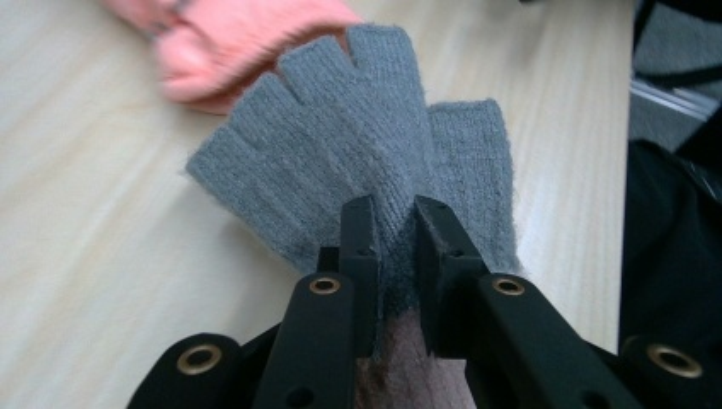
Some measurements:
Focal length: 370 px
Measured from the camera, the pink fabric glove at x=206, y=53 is 15 cm away.
